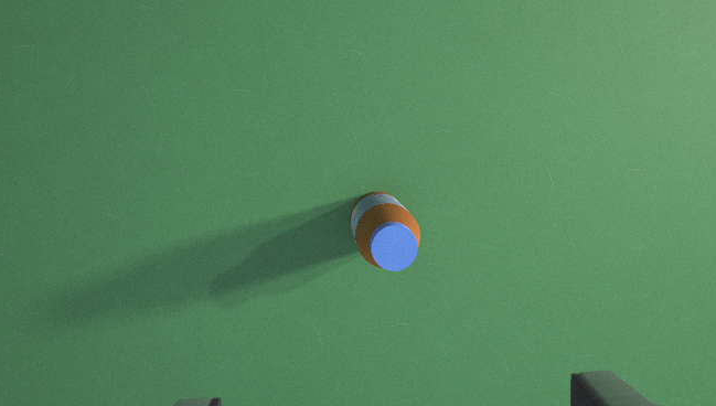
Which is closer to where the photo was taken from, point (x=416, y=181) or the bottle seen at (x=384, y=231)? the bottle seen at (x=384, y=231)
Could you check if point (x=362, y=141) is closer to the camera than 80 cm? yes
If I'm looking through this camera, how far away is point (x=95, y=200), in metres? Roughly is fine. ~0.48 m
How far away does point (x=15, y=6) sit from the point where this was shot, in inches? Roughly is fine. ~18 in
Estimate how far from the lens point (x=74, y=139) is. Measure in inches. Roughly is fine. ~18 in
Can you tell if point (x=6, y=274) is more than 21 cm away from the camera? yes
